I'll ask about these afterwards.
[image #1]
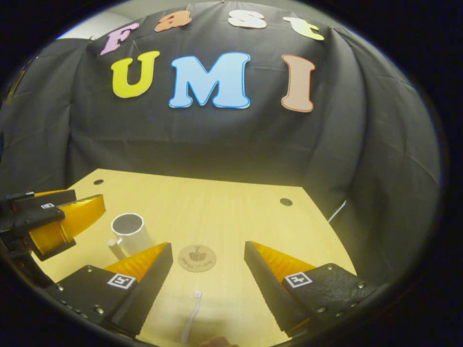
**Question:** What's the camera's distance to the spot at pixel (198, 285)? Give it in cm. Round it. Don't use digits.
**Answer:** Twenty-two centimetres.

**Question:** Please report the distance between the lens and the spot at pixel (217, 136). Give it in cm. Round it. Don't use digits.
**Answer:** Sixty-four centimetres.

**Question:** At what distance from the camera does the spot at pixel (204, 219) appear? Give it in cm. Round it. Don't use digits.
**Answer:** Forty-three centimetres.

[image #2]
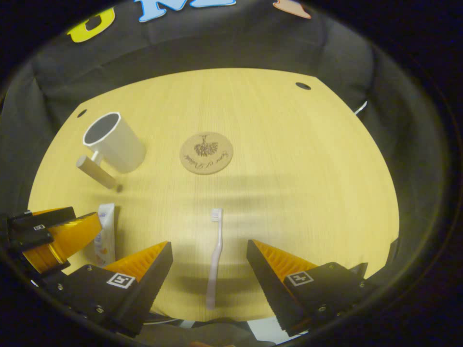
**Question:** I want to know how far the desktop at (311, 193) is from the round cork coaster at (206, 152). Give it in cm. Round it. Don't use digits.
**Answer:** Eighteen centimetres.

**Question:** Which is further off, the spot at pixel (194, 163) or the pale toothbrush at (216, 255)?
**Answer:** The spot at pixel (194, 163).

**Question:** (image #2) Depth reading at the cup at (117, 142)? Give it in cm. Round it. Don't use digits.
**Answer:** Sixteen centimetres.

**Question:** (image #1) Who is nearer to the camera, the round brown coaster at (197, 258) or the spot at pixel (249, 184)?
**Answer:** The round brown coaster at (197, 258).

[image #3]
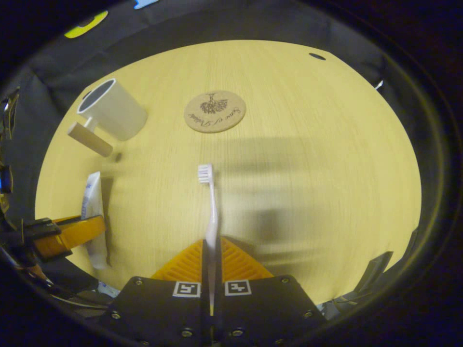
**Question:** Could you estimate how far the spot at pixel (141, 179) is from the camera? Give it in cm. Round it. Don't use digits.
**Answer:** Seventeen centimetres.

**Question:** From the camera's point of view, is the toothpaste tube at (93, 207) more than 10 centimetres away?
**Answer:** Yes.

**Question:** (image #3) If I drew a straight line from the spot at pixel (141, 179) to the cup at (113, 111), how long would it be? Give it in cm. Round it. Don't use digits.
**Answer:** Eleven centimetres.

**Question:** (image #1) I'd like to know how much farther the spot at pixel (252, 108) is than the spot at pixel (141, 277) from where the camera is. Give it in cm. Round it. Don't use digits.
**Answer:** Fifty centimetres.

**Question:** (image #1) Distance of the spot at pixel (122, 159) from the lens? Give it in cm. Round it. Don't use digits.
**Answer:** Sixty-nine centimetres.

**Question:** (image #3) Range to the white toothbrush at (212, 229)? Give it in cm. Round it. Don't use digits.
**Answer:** Fourteen centimetres.

